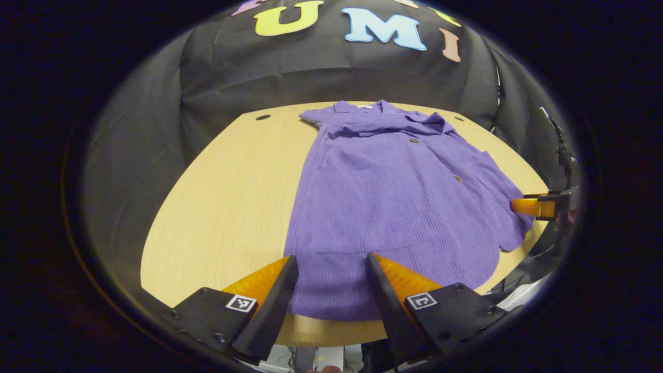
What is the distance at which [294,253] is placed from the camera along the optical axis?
17.0cm

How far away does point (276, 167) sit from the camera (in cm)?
29.8

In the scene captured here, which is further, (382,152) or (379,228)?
(382,152)

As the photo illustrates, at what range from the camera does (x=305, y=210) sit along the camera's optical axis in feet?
0.710

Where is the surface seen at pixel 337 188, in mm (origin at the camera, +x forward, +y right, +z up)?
(241, 10, 3)

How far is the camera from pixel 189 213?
21.6 centimetres

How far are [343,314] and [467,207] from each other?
24.0cm

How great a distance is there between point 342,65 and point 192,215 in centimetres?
79.3

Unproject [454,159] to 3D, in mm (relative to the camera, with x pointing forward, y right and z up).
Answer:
(271, 258, 74)

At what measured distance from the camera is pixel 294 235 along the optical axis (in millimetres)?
188

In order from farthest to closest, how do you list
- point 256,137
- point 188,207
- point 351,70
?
1. point 351,70
2. point 256,137
3. point 188,207

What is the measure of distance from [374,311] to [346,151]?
0.281 meters

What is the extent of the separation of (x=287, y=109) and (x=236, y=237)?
641 millimetres

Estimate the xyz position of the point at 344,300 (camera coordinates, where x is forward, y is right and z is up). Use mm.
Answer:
(126, 13, -120)

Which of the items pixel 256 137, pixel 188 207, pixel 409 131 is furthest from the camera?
pixel 256 137

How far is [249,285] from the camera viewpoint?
0.293ft

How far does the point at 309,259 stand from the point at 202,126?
3.462 ft

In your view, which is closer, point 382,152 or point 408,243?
point 408,243

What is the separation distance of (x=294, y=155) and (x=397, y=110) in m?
0.447

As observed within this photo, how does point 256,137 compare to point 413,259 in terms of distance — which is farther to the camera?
point 256,137

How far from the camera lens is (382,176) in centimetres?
25.1

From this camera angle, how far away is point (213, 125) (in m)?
0.713

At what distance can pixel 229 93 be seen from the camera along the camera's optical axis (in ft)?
1.933
